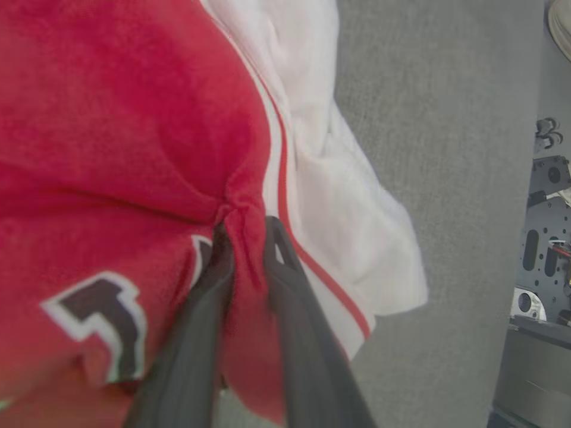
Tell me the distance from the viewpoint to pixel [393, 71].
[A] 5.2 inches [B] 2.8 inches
[A] 5.2 inches
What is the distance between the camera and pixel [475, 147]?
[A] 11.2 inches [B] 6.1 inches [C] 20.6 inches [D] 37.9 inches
[B] 6.1 inches
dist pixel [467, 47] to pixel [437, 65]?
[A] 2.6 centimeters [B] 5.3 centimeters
[A] 2.6 centimeters
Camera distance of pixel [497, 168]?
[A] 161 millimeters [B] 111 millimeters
[A] 161 millimeters
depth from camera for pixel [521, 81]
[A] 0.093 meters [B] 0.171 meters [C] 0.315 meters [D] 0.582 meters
[B] 0.171 meters
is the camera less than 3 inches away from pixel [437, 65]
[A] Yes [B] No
[B] No
